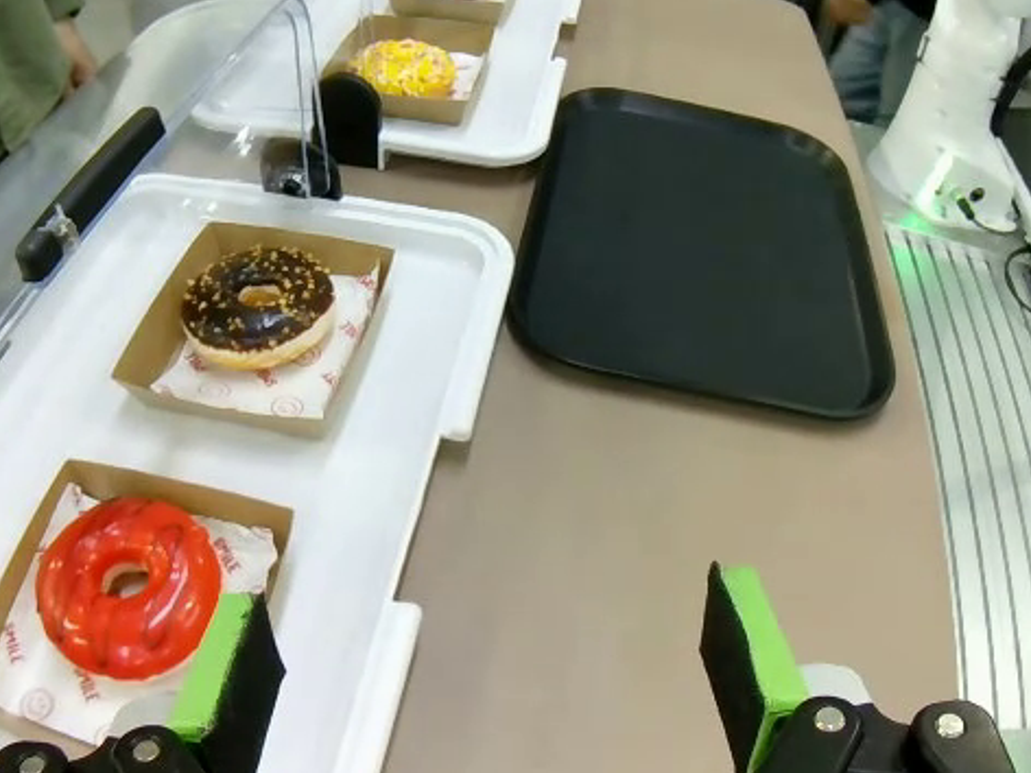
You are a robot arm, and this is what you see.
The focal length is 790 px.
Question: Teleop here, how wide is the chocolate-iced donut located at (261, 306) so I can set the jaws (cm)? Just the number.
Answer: 9.1

